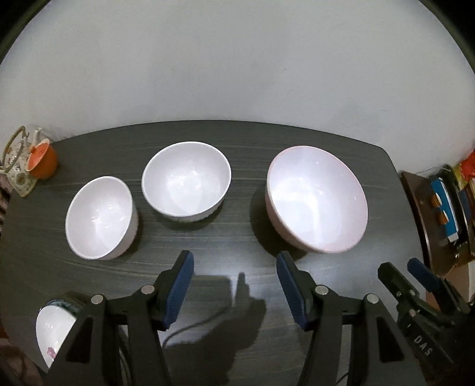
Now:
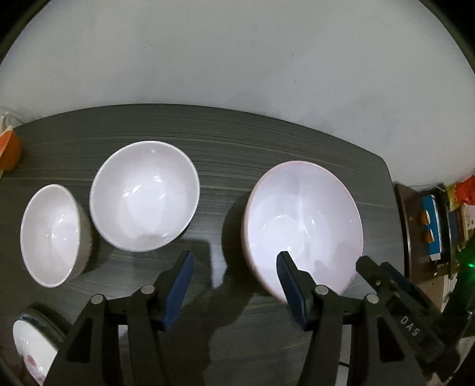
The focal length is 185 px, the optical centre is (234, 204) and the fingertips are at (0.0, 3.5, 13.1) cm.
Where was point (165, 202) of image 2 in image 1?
[201, 190]
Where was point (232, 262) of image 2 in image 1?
[260, 234]
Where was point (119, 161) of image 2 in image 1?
[164, 158]
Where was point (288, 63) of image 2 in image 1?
[283, 77]
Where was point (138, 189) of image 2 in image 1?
[179, 181]
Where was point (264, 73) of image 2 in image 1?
[266, 88]
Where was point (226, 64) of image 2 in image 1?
[235, 83]
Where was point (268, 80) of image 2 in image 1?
[271, 93]
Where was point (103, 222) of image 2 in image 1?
[155, 203]
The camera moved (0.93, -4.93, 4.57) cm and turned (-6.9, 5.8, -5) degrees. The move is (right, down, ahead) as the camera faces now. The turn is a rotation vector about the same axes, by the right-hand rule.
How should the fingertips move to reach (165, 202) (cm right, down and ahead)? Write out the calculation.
In image 1: (201, 190)
Lens distortion: small
Corrected for the turn = (201, 190) rotated by (6.9, -5.8, 5) degrees = (183, 163)
Disparity in y = 163 - 202 = -39 px
Pixels from centre = 163 - 204 = -41 px
Depth = (focal length · move down - pixels from centre · move ahead) / disparity = (185 · (-4.93) - (-41) · 4.57) / (-39) = (-912.05 - (-187.37)) / (-39) = -724.68 / (-39) = 18.6 cm
Right of the camera ≈ -7.3 cm
Down from the camera ≈ -0.2 cm
Offset = (right, down, depth) - fingertips = (-7.3, -0.2, 18.6) - (0.0, 3.5, 13.1) = (-7.3, -3.7, 5.5) cm
Is that point where the fingertips would close? no
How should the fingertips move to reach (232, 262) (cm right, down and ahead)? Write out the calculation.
In image 1: (260, 234)
Lens distortion: small
Corrected for the turn = (260, 234) rotated by (6.9, -5.8, 5) degrees = (239, 213)
Disparity in y = 213 - 262 = -49 px
Pixels from centre = 213 - 204 = 9 px
Depth = (focal length · move down - pixels from centre · move ahead) / disparity = (185 · (-4.93) - 9 · 4.57) / (-49) = (-912.05 - 41.13) / (-49) = -953.18 / (-49) = 19.5 cm
Right of the camera = (x - centre x) · depth / focal length = (232 - 234) · 19.5 / 185 = -0.2 cm
Down from the camera = (y - centre y) · depth / focal length = (262 - 204) · 19.5 / 185 = 6.1 cm
Offset = (right, down, depth) - fingertips = (-0.2, 6.1, 19.5) - (0.0, 3.5, 13.1) = (-0.2, 2.6, 6.4) cm
Is that point where the fingertips would close? no
